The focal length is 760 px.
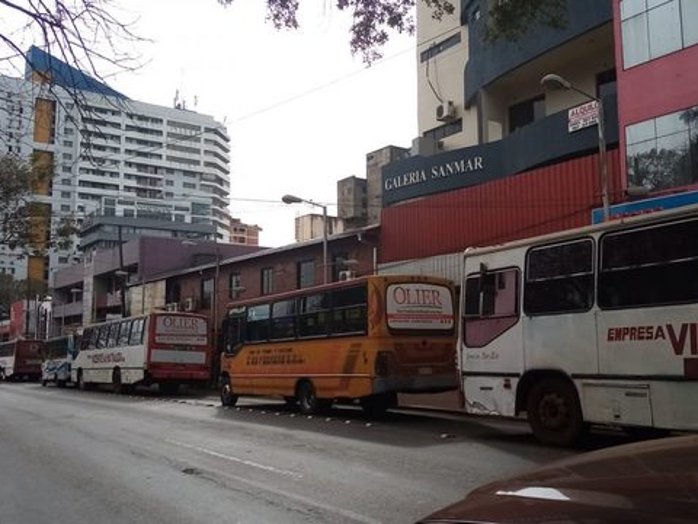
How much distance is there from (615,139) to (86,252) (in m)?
57.5

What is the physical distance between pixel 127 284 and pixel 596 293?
49.1m

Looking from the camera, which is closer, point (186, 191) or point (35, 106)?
point (35, 106)

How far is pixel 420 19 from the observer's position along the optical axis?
4835 cm

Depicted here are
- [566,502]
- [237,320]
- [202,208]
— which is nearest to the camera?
[566,502]

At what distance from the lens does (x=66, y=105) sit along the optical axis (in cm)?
681

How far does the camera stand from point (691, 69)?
19619mm

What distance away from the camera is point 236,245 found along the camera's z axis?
51.1m

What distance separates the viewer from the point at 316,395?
698 inches

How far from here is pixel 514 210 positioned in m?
24.4

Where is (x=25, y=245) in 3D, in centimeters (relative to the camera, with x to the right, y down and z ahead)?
(-796, -41, 1898)

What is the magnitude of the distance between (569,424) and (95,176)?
7.69 meters

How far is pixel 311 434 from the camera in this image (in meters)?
13.6

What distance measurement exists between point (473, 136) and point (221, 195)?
1375 centimetres

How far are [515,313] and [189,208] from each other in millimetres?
49752

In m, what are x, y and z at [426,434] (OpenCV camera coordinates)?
(1.37, 3.03, 13.24)

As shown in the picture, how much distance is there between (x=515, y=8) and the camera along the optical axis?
29.9 ft

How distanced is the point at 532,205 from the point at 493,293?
40.5ft

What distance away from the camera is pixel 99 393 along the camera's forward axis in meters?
31.3

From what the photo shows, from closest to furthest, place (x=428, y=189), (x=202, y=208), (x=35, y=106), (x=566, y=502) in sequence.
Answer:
(x=566, y=502), (x=35, y=106), (x=428, y=189), (x=202, y=208)

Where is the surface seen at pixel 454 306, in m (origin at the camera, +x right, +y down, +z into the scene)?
(2.42, 1.02, 17.28)

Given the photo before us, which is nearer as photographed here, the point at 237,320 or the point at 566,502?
the point at 566,502

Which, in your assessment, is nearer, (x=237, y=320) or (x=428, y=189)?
(x=237, y=320)
